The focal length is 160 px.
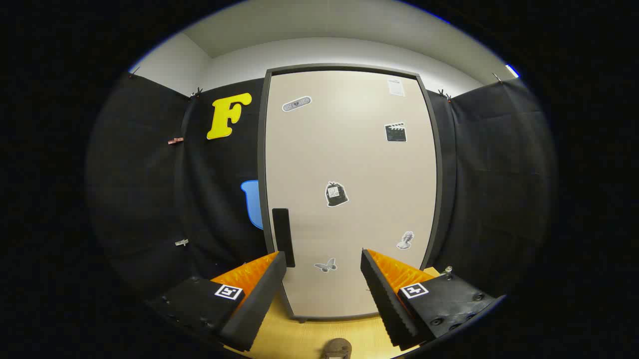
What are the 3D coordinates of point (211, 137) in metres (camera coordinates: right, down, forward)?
(-0.638, -0.316, 0.738)

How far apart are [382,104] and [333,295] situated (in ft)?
1.845

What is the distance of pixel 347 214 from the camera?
1.070 feet

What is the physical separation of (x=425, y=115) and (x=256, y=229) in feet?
2.888

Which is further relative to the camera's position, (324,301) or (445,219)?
(445,219)

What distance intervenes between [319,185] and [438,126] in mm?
1015

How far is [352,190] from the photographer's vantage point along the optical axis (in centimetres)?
32.1

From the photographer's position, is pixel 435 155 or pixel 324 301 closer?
pixel 435 155

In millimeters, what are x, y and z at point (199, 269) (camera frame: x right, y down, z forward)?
(-800, 623, 690)

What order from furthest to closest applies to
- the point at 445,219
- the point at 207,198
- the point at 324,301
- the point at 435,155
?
the point at 445,219
the point at 207,198
the point at 324,301
the point at 435,155

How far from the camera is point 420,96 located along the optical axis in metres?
0.283

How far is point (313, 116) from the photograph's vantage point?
0.312m

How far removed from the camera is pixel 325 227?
332 mm

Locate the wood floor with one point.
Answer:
(299, 338)

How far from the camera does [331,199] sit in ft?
1.067

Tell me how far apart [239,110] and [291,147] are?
72.1 centimetres

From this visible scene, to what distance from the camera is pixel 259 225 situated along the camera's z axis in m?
0.773

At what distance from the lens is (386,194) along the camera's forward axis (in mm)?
317
